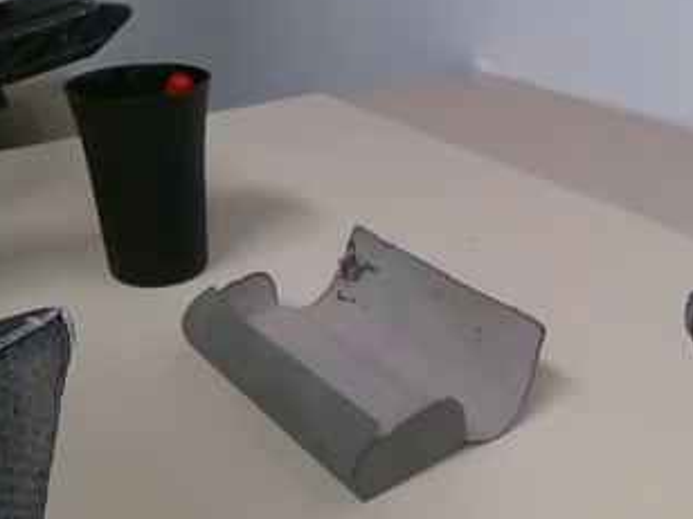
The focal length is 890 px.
depth to the point at (219,421): 0.38 meters
camera depth of the point at (32,416): 0.08 meters
lens-to-point at (489,171) distance: 0.68 meters
the point at (300,320) depth (from camera): 0.46 meters
range to the point at (262,378): 0.38 meters
the point at (264,246) distance to camera: 0.55 meters
the point at (291,410) camera distance: 0.36 meters
